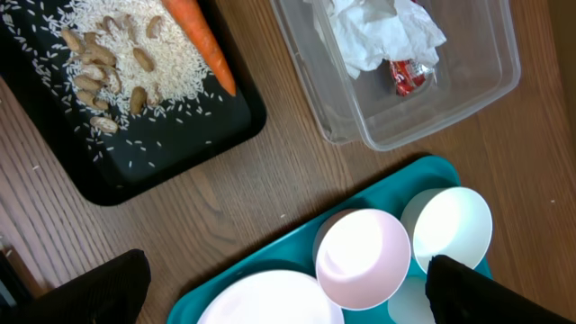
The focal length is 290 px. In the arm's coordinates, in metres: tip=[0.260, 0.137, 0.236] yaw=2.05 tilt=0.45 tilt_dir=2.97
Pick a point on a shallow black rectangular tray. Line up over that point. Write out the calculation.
Shallow black rectangular tray: at (109, 183)
Where the gripper would land: (227, 170)
Error right in the picture ≈ -0.119 m
Error up in the picture ≈ -0.010 m
Picture right, in the arm's axes = (cos(yaw), sin(yaw)) = (cos(2.05), sin(2.05)) = (-0.461, 0.887)
Picture up, in the arm's axes = (-sin(yaw), cos(yaw)) = (-0.887, -0.461)
Move = error right · picture right + error up · picture up = -0.119 · (-0.461, 0.887) + (-0.010) · (-0.887, -0.461) = (0.064, -0.101) m
Target = tip + move = (0.260, 0.137) + (0.064, -0.101) = (0.324, 0.036) m
Distance to move = √(0.064² + (-0.101)²) = 0.120 m
Lined up before the move (within 0.02 m)? 0.120 ≥ 0.02, so no
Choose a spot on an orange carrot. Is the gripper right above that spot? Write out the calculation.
Orange carrot: at (201, 36)
Where the gripper would land: (227, 170)
Error right in the picture ≈ -0.026 m
Error up in the picture ≈ 0.135 m
Picture right, in the arm's axes = (cos(yaw), sin(yaw)) = (cos(2.05), sin(2.05)) = (-0.461, 0.887)
Picture up, in the arm's axes = (-sin(yaw), cos(yaw)) = (-0.887, -0.461)
Move = error right · picture right + error up · picture up = -0.026 · (-0.461, 0.887) + 0.135 · (-0.887, -0.461) = (-0.108, -0.085) m
Target = tip + move = (0.260, 0.137) + (-0.108, -0.085) = (0.152, 0.052) m
Distance to move = √((-0.108)² + (-0.085)²) = 0.137 m
Lined up (within 0.02 m)? 0.137 ≥ 0.02, so no
